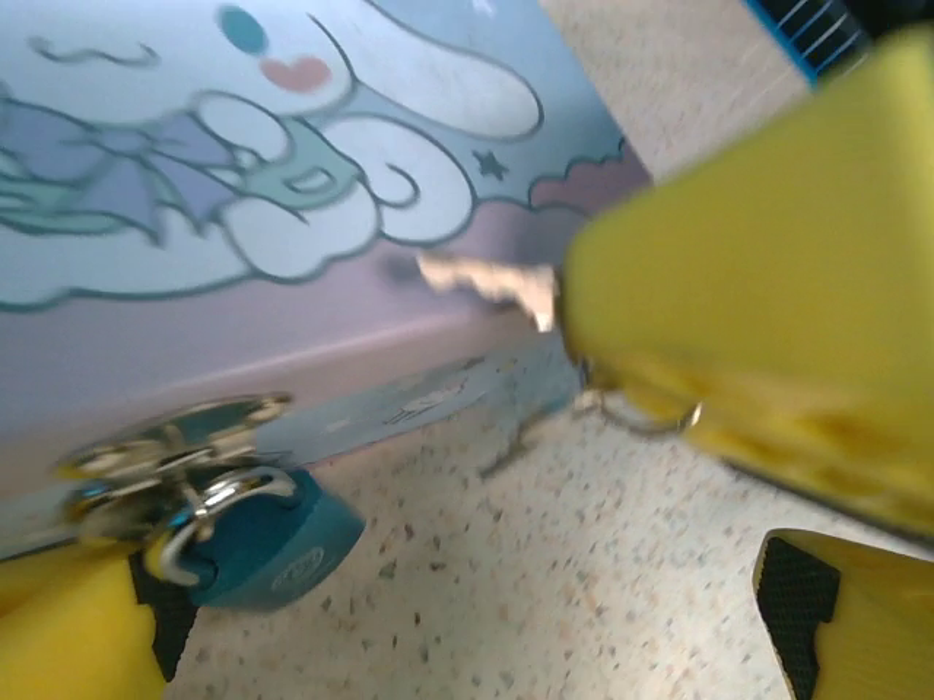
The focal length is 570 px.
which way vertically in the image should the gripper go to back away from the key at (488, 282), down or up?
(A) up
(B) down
B

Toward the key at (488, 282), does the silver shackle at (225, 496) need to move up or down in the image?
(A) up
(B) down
A

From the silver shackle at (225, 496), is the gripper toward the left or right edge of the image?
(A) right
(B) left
A

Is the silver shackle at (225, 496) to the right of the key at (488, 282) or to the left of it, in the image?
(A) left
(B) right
A

